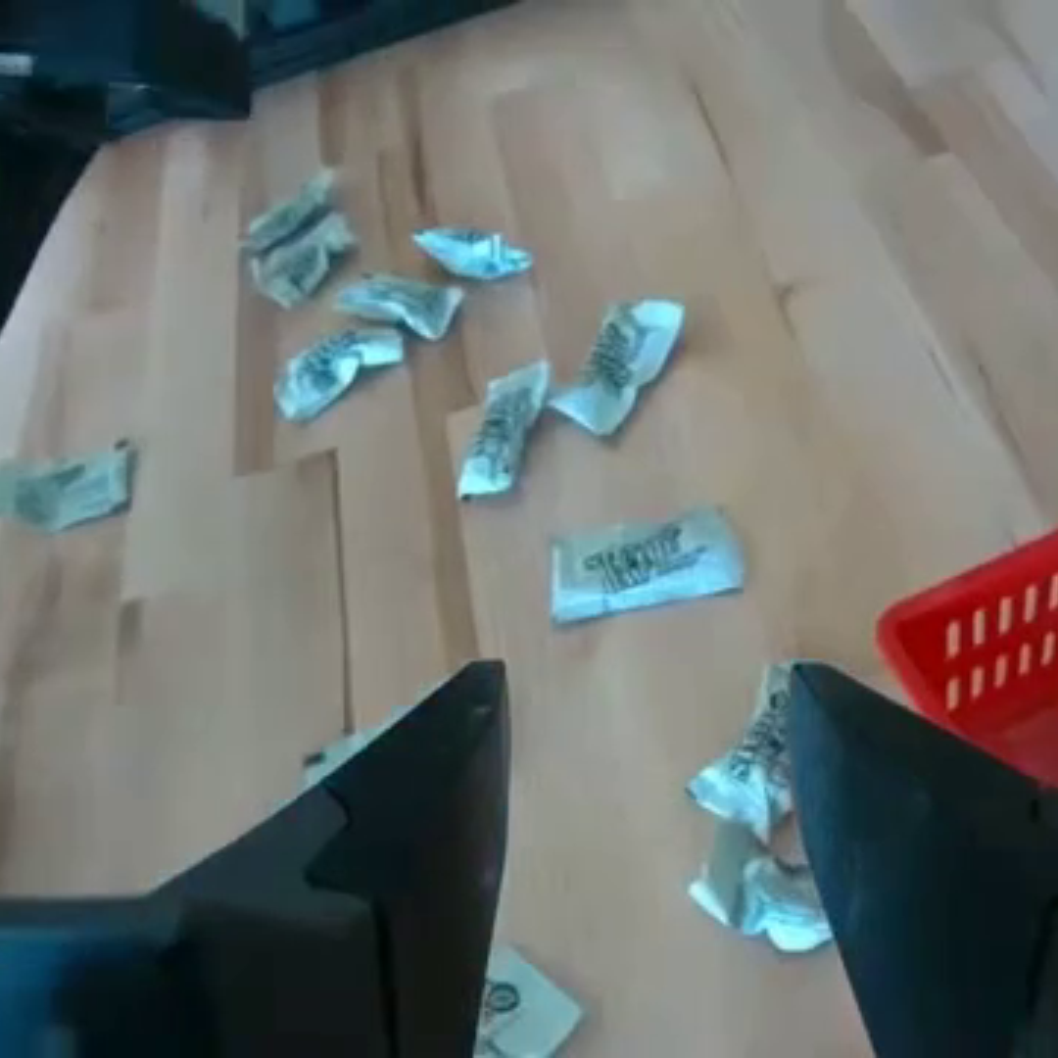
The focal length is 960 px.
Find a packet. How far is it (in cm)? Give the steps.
Position in the image: (624, 568)
Edges: (554, 581), (738, 544)
Size in pixels = √((738 - 554)² + (581 - 544)²) = 188 px
True size ≈ 6.0 cm
Depth = focal length · true size / size in pixels = 960 · 6.0 / 188 = 30.6 cm
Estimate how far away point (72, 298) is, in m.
0.46
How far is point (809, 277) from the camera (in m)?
0.36
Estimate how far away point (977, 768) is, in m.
0.08
